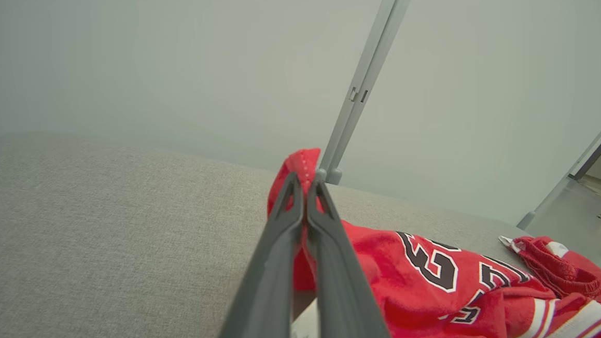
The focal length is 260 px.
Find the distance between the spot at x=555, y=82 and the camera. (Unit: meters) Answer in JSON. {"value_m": 0.742}
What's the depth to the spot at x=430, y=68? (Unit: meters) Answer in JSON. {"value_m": 0.671}
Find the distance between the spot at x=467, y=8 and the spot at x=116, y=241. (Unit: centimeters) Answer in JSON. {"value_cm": 83.2}
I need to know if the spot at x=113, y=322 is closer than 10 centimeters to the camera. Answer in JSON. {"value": false}
